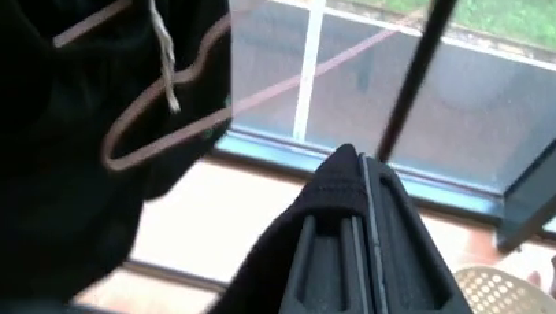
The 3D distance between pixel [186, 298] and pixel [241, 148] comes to 1.5 feet.
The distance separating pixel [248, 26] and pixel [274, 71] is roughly 0.5 feet.
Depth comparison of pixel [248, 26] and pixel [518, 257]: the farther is pixel [518, 257].
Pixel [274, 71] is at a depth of 4.1 feet.
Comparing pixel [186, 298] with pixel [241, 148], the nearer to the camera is pixel [186, 298].
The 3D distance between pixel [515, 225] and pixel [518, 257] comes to 0.4 feet.
